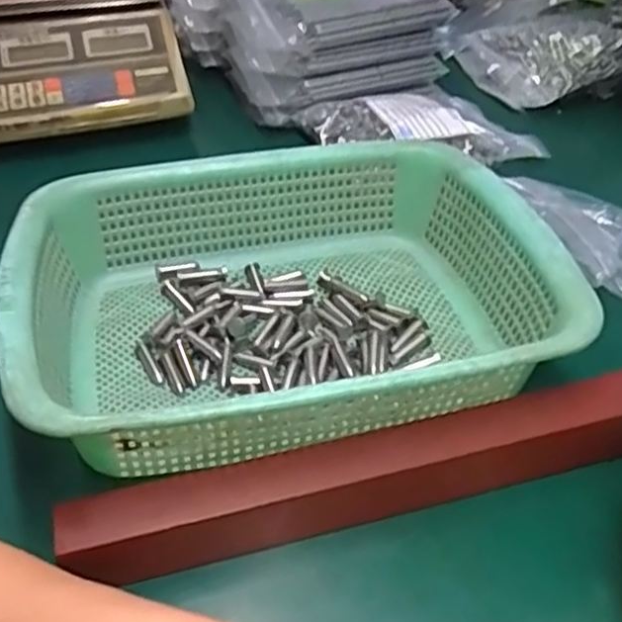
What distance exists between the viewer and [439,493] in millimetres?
346

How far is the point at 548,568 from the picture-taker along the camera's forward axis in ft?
1.080

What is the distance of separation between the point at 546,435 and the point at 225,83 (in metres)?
0.522

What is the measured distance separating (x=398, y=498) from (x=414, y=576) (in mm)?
35

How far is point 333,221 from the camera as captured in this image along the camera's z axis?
0.493m

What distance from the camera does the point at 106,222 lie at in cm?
44.2

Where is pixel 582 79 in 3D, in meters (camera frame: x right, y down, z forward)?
(0.258, -0.221, 0.662)

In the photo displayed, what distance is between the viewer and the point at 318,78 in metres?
0.638

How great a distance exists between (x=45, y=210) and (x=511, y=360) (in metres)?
0.281

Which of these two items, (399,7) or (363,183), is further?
(399,7)

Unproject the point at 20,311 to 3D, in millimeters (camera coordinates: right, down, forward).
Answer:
(-145, 0, 333)

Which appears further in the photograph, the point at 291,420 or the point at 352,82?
the point at 352,82

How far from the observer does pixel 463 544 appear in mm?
335

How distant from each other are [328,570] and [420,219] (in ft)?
0.855

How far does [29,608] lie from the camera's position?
252 millimetres

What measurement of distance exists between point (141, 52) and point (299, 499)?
0.479 metres

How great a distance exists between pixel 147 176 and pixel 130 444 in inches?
7.85

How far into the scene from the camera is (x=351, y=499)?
0.325 metres

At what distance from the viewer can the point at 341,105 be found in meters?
0.622

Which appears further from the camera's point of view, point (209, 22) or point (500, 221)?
point (209, 22)

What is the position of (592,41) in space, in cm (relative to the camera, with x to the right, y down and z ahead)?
(27.3, -26.2, 67.5)

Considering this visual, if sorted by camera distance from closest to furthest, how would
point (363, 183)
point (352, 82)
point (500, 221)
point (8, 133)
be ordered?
1. point (500, 221)
2. point (363, 183)
3. point (8, 133)
4. point (352, 82)

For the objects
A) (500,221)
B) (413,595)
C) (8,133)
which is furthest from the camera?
(8,133)
